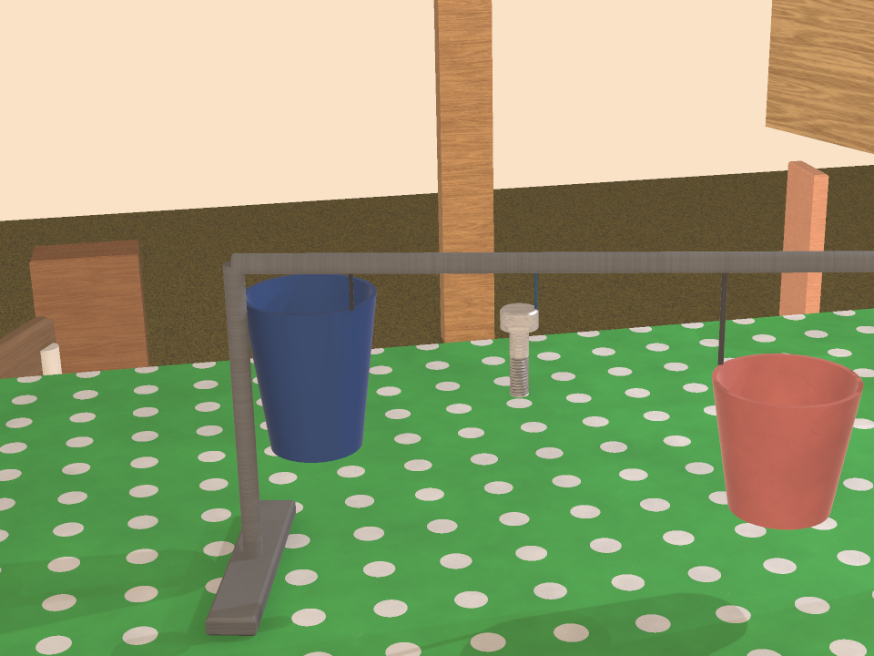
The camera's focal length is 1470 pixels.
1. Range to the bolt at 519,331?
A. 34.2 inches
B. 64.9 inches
A
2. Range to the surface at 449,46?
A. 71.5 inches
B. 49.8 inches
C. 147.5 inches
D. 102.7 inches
C
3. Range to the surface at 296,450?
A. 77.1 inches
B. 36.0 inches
B
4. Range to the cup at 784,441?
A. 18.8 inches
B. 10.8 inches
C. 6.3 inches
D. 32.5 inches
D
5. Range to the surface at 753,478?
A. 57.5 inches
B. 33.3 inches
B
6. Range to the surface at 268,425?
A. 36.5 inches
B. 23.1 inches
A
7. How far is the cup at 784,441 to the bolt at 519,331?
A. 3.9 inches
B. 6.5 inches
B
